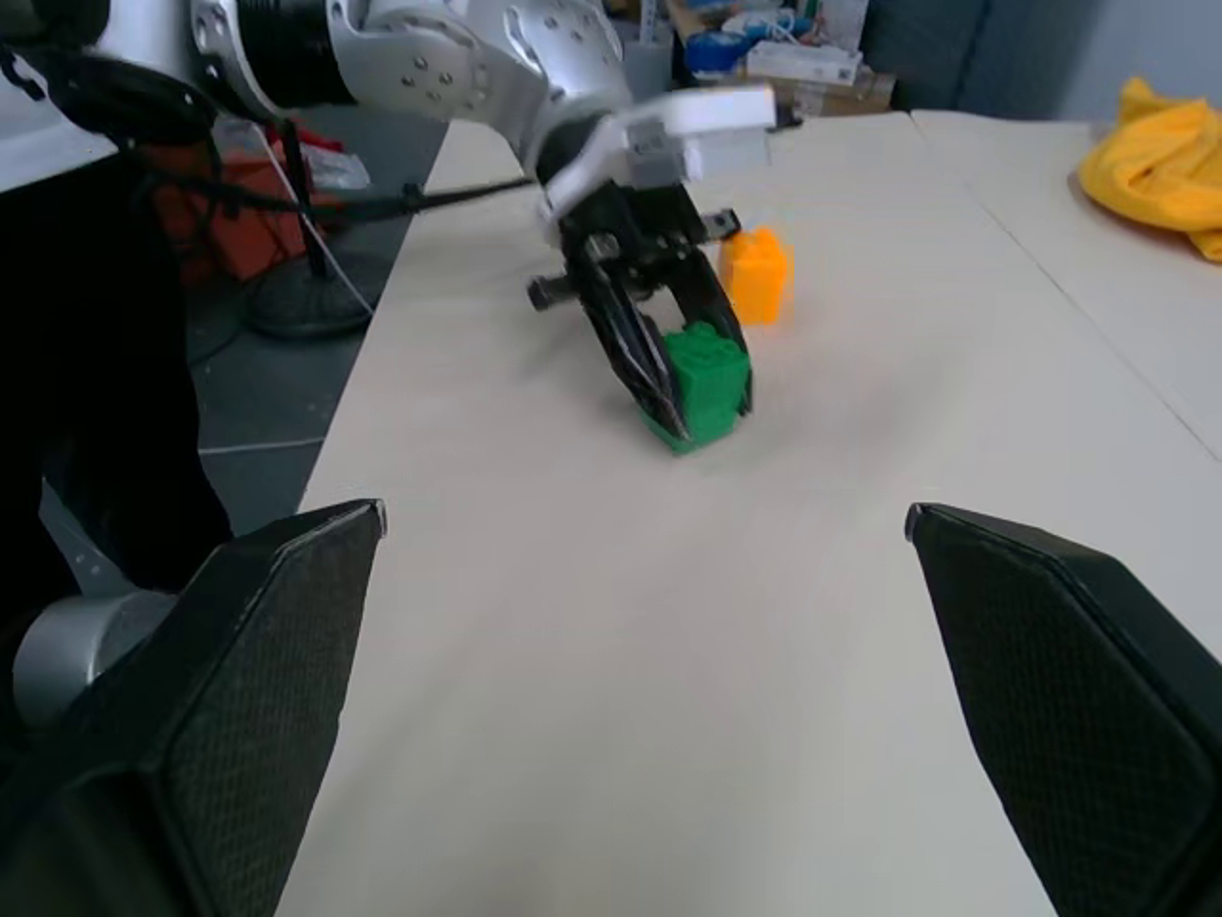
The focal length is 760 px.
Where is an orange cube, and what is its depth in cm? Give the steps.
Pixel: (758, 274)
Edge pixels: (756, 228), (756, 325)
Size in pixels = 325 - 228 = 97 px
Actual size ≈ 4.9 cm
Depth = focal length × actual size / size in pixels = 760 × 4.9 / 97 = 38.4 cm
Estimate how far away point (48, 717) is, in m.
0.331
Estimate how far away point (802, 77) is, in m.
1.203
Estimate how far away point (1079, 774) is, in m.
0.067
